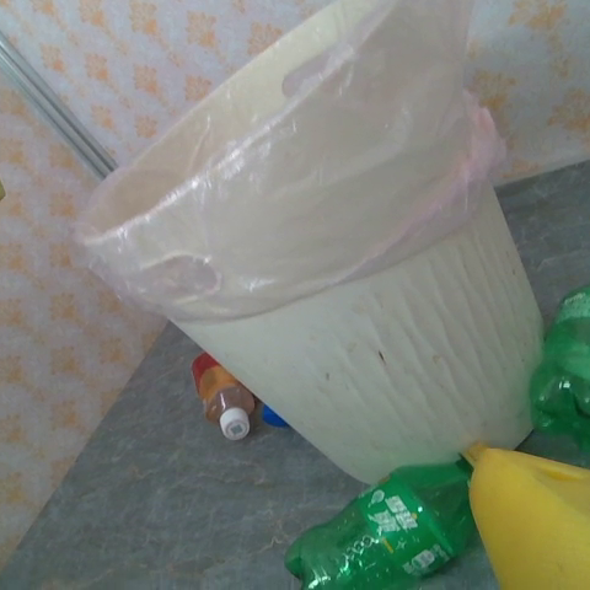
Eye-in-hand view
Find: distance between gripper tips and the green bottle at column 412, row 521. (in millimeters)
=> Looks like 256 mm.
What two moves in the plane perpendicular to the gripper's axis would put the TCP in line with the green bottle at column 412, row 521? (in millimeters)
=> Aligning the claw with the green bottle at column 412, row 521 in the tool frame takes 113 mm right and 186 mm down.
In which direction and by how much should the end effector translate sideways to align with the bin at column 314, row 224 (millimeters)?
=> 38 mm right to line up with the bin at column 314, row 224.
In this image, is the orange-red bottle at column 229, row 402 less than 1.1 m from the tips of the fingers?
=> yes
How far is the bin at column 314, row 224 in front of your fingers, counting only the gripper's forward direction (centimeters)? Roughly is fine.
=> Around 14 cm forward.
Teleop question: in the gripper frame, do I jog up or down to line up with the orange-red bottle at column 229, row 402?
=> To aim directly at the orange-red bottle at column 229, row 402, the end effector must shift, in its own frame, down.
